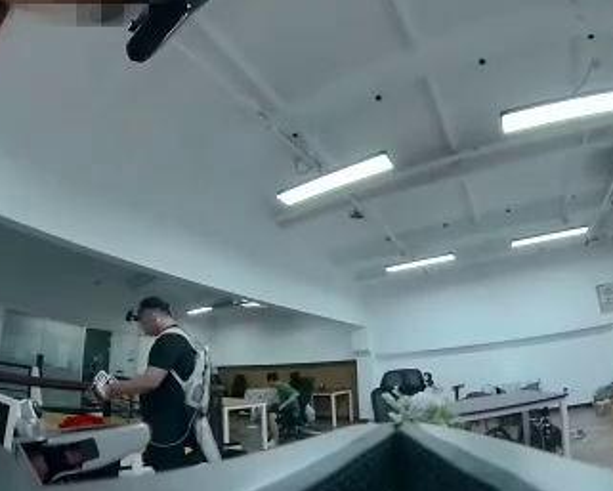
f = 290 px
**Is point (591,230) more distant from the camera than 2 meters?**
Yes.

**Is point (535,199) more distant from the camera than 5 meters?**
No.

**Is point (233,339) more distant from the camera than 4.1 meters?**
Yes.

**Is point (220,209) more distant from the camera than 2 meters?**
Yes.

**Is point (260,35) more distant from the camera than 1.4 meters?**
Yes.

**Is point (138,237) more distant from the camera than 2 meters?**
Yes.

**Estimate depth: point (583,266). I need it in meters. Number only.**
3.53

